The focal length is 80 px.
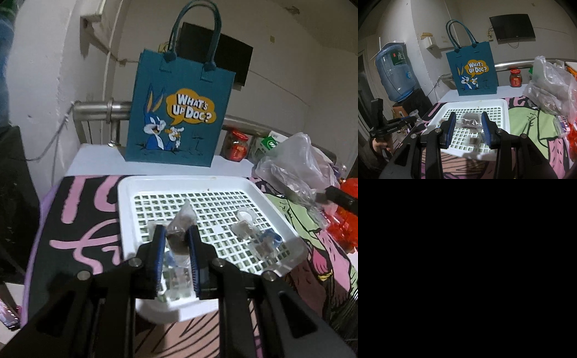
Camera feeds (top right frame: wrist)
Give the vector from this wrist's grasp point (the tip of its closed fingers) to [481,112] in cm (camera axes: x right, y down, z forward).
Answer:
(5.6, 4.7, 21.4)

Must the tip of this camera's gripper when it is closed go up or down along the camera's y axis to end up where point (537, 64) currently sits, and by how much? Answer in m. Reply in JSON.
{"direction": "up", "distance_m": 0.137}

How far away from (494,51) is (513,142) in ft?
5.192

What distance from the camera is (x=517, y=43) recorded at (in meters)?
1.114

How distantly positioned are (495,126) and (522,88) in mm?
446

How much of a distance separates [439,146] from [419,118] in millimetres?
224

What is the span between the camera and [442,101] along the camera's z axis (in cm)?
56.4

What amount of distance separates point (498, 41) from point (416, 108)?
1.542 meters

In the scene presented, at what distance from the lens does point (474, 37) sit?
1.339m

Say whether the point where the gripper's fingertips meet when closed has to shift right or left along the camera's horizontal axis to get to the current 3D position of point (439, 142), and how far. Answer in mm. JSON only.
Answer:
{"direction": "left", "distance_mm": 28}

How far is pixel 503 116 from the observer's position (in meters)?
0.273

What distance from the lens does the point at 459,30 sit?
3.368 feet

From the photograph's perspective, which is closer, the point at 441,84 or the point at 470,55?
the point at 470,55

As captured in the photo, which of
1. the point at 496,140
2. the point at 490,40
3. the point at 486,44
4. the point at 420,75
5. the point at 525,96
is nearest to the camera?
the point at 496,140

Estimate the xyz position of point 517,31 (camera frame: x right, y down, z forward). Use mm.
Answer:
(834, -1017, 964)

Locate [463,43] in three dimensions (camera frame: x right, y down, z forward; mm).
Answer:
(-64, -732, 1117)

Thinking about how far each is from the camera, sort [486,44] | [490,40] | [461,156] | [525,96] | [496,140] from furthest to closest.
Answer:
[490,40] → [486,44] → [525,96] → [461,156] → [496,140]

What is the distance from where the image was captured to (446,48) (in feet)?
2.463

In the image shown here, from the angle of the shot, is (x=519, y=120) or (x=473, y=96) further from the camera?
(x=473, y=96)

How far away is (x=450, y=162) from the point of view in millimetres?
184

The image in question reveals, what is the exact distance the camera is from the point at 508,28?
3.265ft

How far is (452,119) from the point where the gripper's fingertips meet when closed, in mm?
37

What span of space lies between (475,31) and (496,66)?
124.2 cm

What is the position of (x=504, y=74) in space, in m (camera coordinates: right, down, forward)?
(0.685, -0.332, 1.481)

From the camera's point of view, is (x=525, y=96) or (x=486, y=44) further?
(x=486, y=44)

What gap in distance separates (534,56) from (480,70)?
143.1 cm

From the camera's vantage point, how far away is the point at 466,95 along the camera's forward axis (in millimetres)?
552
